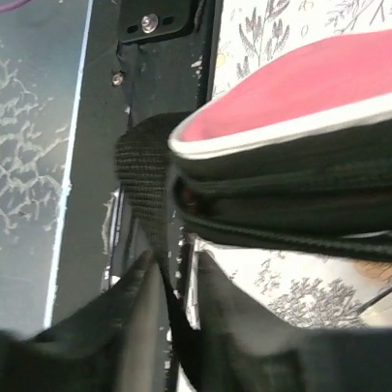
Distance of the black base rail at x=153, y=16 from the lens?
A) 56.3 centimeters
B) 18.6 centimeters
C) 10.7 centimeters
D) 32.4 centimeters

D

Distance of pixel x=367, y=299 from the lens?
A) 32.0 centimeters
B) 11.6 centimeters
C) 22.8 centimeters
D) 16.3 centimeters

C

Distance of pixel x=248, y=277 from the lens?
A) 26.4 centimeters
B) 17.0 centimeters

A

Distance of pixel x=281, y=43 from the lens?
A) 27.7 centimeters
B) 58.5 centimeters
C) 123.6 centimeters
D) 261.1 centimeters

A

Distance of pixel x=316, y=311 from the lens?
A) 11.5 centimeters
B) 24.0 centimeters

B

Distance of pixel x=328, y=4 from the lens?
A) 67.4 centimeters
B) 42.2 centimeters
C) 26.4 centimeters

C

